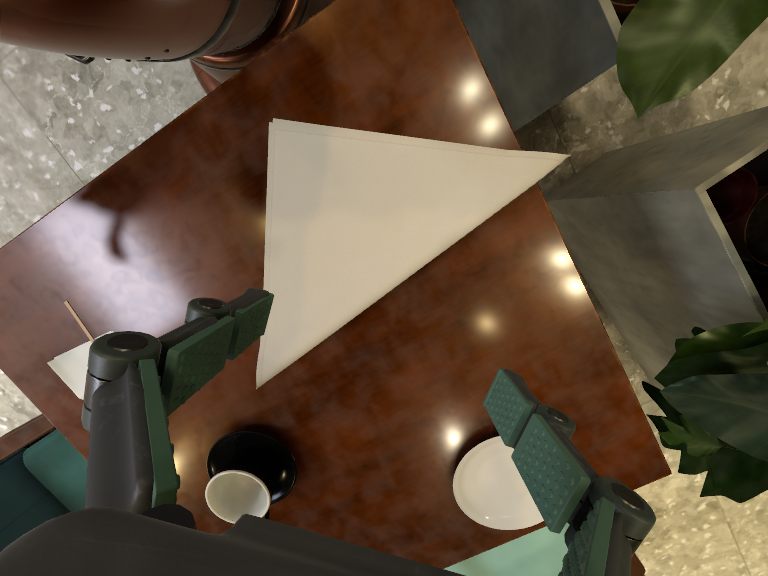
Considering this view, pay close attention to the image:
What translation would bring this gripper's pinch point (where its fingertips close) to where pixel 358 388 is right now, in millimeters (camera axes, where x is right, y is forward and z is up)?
(-42, 351, -132)

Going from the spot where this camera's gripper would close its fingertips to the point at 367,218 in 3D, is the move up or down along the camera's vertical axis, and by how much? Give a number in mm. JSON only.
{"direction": "up", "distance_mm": 137}

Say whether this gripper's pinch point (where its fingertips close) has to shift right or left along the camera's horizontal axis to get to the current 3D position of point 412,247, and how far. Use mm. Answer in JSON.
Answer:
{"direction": "right", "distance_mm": 43}

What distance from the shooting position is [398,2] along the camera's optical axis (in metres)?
0.390

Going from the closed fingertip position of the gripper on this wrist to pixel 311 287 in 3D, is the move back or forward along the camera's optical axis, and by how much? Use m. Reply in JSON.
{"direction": "forward", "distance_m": 0.311}

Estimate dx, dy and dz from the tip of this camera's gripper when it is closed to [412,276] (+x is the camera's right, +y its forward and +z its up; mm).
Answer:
(44, 305, 53)

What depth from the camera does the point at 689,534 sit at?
1.500 meters

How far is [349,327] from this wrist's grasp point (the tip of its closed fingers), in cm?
33.2

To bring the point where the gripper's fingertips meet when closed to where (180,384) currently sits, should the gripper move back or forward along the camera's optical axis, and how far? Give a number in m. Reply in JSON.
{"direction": "back", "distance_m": 0.066}

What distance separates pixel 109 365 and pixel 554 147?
1344mm

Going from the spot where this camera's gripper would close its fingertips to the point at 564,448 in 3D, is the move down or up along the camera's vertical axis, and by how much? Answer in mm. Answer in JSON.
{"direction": "down", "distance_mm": 23}

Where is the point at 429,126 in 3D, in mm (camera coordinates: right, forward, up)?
(62, 422, 220)

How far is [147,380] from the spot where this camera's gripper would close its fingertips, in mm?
106

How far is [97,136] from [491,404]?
1.601 m

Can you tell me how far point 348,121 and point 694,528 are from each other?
2.331 meters

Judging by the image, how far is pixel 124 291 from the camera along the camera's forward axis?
48.7cm

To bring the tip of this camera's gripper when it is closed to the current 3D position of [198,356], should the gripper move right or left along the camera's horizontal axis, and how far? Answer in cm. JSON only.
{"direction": "left", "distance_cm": 6.2}

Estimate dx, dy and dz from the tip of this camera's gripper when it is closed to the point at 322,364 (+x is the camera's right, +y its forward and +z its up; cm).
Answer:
(-10.0, 34.3, -9.0)

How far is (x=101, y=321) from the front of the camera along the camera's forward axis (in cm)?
50.0

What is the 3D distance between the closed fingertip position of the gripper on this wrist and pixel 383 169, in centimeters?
33.6
